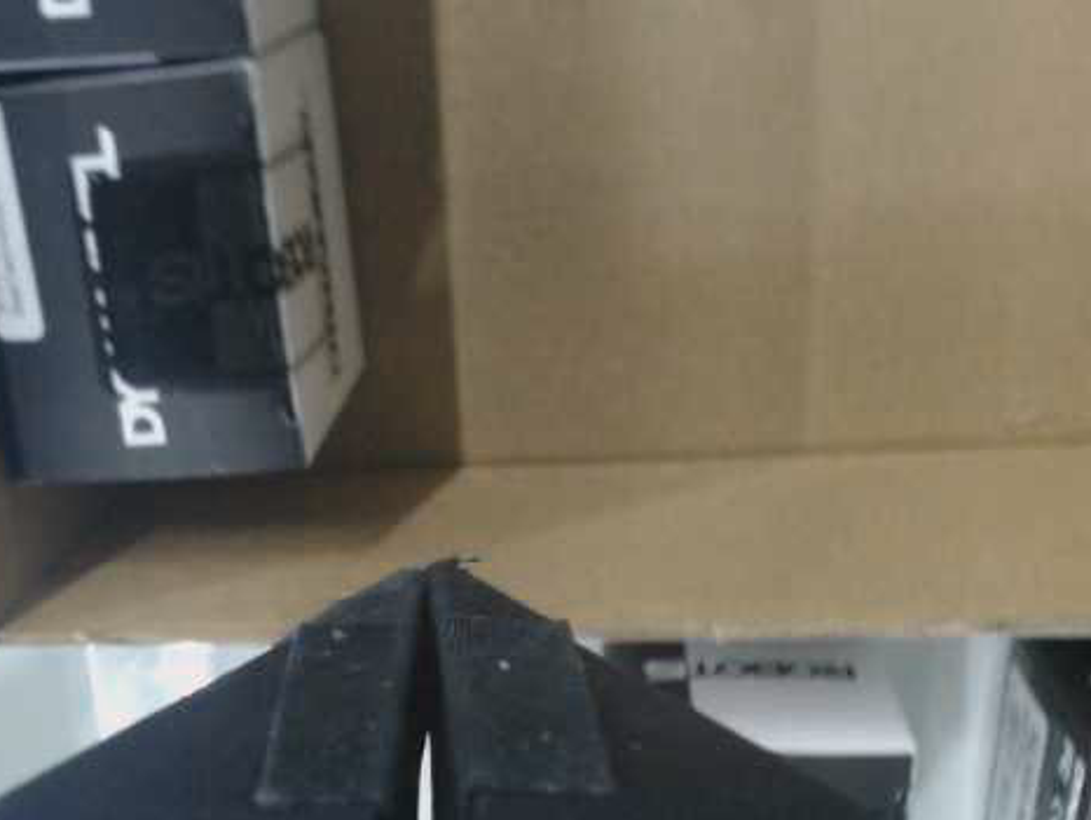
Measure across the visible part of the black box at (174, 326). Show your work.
Real size ≈ 5.8 cm
Opposite edges: (134, 71), (198, 476)
Apparent size = √((198 - 134)² + (476 - 71)²) = 410 px
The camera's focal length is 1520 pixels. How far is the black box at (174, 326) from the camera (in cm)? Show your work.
Distance = focal length × real size / apparent size = 1520 × 5.8 / 410 = 21.5 cm
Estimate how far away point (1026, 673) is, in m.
0.26
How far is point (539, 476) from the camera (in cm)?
27.3
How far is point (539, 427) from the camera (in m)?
0.27
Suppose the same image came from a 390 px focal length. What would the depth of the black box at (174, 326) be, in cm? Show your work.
Distance = focal length × real size / apparent size = 390 × 5.8 / 410 = 5.5 cm
